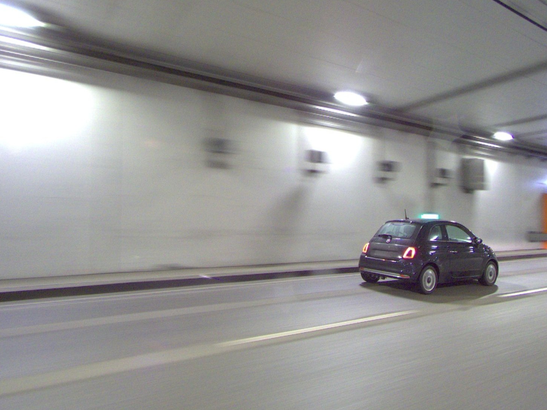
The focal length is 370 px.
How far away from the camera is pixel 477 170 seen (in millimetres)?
15297

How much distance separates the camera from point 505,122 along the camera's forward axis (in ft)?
49.4

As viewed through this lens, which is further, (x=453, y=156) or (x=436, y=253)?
(x=453, y=156)

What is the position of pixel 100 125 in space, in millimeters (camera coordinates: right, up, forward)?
(-3785, 1662, 7928)

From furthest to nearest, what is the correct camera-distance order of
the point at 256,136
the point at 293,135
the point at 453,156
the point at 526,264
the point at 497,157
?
1. the point at 497,157
2. the point at 453,156
3. the point at 526,264
4. the point at 293,135
5. the point at 256,136

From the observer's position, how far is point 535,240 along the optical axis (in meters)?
18.9

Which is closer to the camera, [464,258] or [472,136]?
[464,258]

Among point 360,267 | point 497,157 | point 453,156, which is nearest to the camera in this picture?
point 360,267

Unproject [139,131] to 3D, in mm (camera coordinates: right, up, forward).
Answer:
(-3080, 1619, 8363)

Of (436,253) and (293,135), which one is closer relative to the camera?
(436,253)

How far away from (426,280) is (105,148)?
764 centimetres

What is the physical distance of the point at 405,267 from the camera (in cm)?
733

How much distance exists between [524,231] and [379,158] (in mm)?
10964

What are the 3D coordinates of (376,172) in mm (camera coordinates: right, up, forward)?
(3483, 1045, 12724)

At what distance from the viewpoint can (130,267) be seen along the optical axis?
7.90m

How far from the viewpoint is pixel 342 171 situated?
39.0ft

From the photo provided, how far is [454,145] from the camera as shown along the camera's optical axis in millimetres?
15202

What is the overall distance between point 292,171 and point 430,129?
650 cm

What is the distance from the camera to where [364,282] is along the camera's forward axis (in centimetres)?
762

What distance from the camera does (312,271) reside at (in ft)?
28.7

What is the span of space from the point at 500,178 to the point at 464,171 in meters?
3.09

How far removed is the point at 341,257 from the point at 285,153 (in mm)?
4152

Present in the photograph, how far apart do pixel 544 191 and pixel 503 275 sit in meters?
12.5
